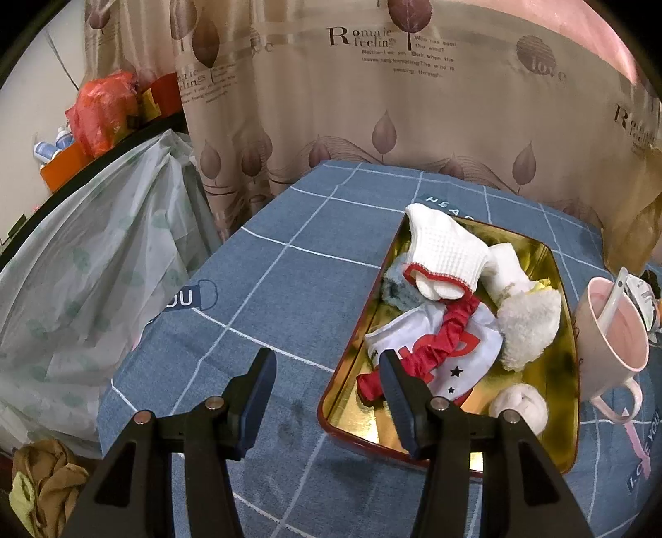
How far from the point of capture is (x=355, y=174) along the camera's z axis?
42.9 cm

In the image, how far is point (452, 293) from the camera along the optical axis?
0.17m

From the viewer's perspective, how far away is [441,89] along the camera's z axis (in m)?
0.30

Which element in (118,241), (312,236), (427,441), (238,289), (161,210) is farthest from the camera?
(161,210)

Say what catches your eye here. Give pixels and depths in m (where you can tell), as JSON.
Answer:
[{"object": "white waffle sock", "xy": [447, 252], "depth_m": 0.185}, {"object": "fluffy white sock", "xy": [529, 326], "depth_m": 0.135}, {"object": "gold tray", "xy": [555, 372]}, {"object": "pink mug", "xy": [612, 343]}]

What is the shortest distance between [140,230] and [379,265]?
1.866 feet

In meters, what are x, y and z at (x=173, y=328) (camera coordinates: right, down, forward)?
(-0.156, 0.044, 0.223)

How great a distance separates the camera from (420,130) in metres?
0.38

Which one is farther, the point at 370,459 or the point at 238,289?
the point at 238,289

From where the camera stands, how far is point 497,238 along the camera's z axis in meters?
0.23

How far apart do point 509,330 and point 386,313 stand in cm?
10.8

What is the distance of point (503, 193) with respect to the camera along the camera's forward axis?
1.196 feet

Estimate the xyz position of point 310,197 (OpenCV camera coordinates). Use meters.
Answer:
(-0.025, -0.136, 0.376)

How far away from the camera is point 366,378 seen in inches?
6.20

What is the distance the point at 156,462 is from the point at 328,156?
566 millimetres

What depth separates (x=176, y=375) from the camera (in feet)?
0.63

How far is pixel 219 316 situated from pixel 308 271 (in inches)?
4.16

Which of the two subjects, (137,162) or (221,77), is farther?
(137,162)
